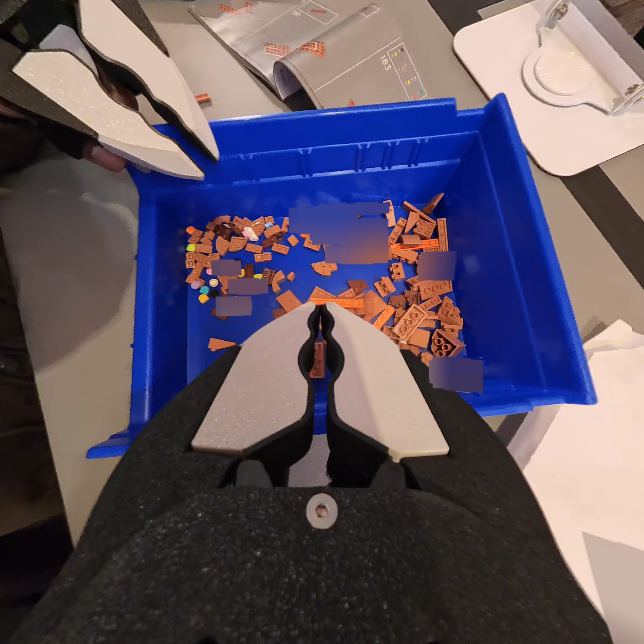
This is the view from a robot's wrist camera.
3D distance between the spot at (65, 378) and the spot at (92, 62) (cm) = 25.0
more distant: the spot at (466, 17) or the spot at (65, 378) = spot at (466, 17)
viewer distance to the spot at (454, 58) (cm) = 32.6
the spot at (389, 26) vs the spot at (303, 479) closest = spot at (303, 479)
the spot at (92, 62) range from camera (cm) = 16.1
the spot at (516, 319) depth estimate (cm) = 18.9
